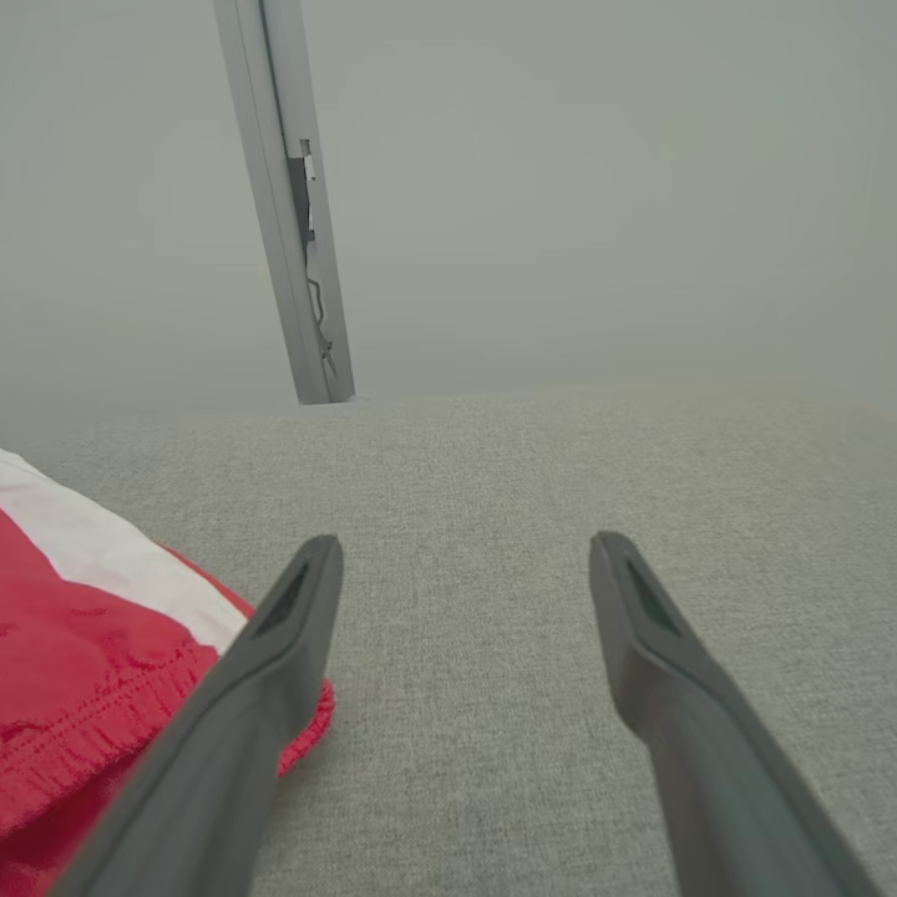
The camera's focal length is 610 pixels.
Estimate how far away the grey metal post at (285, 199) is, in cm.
58.5
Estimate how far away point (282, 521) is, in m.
0.28
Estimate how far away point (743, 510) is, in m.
0.28
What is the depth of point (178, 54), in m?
0.52
